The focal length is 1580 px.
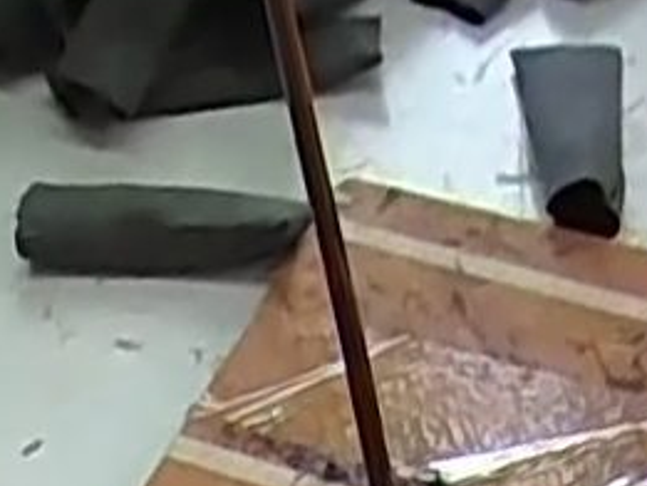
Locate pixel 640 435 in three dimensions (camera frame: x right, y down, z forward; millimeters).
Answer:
(100, 60, 496)

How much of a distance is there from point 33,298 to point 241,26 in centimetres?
13.1

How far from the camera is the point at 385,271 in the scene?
0.551m

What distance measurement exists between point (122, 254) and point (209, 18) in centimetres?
9.9

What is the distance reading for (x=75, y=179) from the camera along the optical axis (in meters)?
0.600

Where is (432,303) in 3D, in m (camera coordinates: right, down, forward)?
(0.037, 0.021, 0.542)

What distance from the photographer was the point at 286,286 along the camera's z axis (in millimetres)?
559

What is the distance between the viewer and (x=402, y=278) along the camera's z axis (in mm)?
550

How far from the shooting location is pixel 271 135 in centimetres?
61.4

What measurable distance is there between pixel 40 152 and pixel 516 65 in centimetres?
19.1

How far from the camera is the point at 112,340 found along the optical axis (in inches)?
22.10

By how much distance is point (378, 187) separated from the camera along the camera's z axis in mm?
588

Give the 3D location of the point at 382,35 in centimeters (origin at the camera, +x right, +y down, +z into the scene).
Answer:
(2.5, -8.5, 65.4)

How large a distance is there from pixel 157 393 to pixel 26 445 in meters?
0.048

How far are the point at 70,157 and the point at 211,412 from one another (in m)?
0.139

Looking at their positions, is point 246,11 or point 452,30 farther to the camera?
point 452,30

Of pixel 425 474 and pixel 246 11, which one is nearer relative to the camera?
pixel 425 474

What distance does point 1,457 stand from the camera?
20.76 inches

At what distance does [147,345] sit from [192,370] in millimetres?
20

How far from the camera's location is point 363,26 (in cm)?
65.2

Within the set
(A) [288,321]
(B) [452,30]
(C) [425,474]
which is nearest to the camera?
(C) [425,474]

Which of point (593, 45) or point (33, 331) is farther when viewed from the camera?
point (593, 45)

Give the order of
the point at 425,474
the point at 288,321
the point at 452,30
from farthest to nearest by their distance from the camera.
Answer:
the point at 452,30 → the point at 288,321 → the point at 425,474
